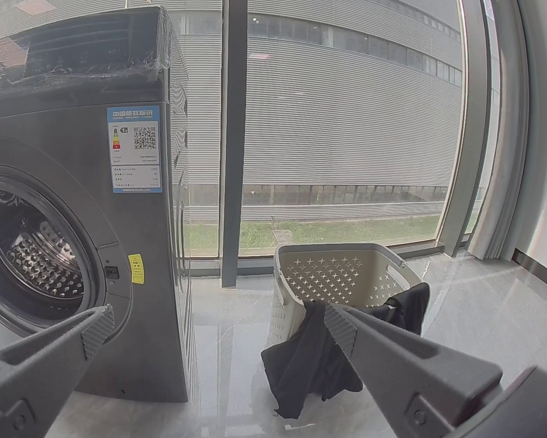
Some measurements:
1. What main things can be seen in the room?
washing machine, basket, dark cloth, window, curtain, gripper jaws
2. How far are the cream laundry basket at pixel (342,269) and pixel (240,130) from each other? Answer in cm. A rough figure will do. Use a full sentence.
A string stretched from the cream laundry basket at pixel (342,269) to pixel (240,130) would measure 59 cm.
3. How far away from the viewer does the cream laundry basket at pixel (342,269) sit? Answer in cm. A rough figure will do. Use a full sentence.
The camera is separated from the cream laundry basket at pixel (342,269) by 78 cm.
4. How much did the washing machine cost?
The photo can't show what the washing machine cost.
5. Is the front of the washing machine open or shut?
open
